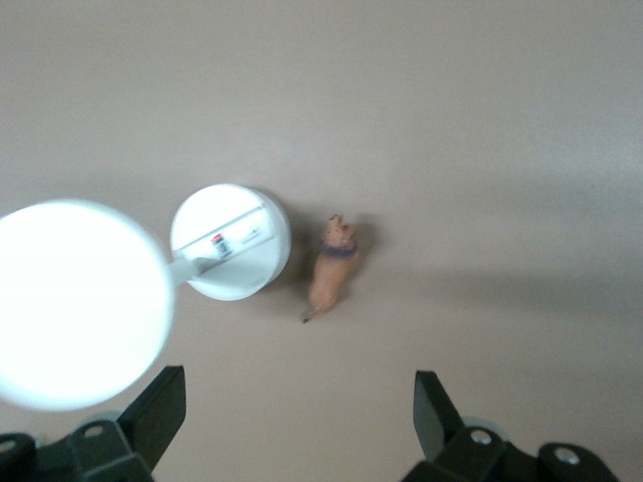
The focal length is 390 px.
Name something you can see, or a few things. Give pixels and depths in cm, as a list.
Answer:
- lion statue (332, 269): 34.4 cm
- white container (232, 241): 39.6 cm

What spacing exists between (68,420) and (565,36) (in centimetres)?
72.0

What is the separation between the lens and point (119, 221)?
21.8 cm

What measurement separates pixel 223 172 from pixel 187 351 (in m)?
0.22

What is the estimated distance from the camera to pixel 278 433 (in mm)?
453

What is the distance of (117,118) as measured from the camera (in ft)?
1.43

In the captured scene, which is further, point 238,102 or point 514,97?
point 238,102

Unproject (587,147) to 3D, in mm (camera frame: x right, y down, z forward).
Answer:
(233, -87, 342)

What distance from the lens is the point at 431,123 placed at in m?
0.37

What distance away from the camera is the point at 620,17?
32.3cm

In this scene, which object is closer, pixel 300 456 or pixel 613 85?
pixel 613 85

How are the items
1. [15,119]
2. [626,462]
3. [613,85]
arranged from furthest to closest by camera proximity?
[15,119], [626,462], [613,85]

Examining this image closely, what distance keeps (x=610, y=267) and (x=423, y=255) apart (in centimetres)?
16.7

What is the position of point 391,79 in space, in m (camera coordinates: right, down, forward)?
(0.063, -0.157, 0.368)

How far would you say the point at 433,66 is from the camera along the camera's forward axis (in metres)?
0.36

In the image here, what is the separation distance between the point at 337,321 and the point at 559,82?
1.005 ft

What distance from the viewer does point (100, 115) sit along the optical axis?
0.44m

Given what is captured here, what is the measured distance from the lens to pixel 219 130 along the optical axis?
1.352ft
